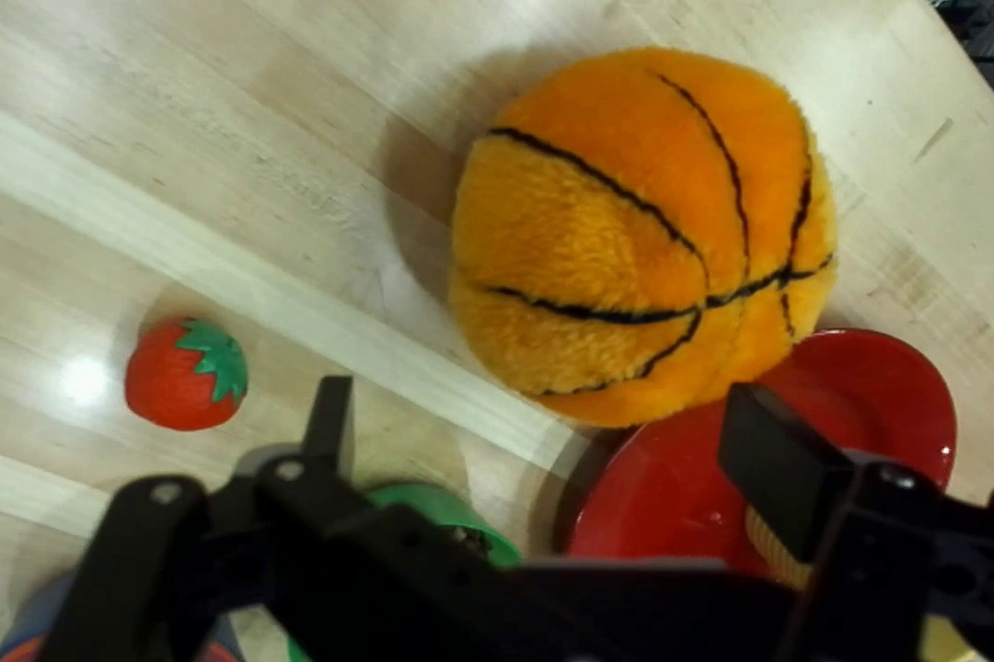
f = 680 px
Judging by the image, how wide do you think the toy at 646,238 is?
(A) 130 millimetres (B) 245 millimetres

A

